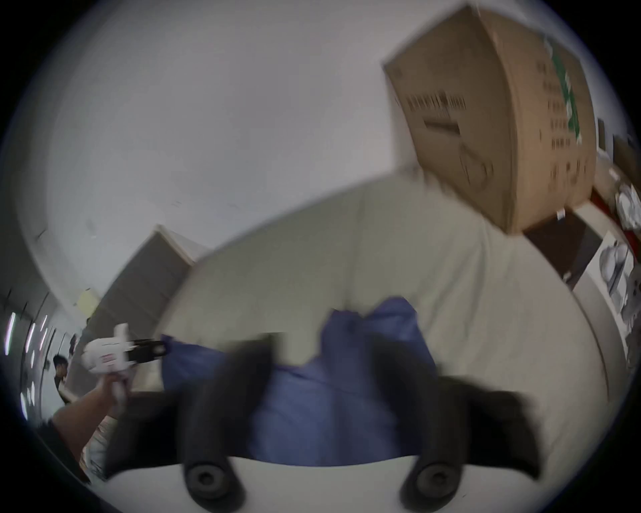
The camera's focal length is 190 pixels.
What's the depth to the spot at pixel (178, 278)?
~99.8 cm
What's the distance to the spot at pixel (183, 244) from the camera position?
~108.4 cm
Is the camera more than 50 cm away from the spot at pixel (426, 164)?
Yes
Judging from the image, how far is the spot at pixel (183, 244) from the spot at pixel (444, 247)?
~141.2 cm
How far is the spot at pixel (446, 226) to the spot at pixel (323, 103)?
~65.9 cm
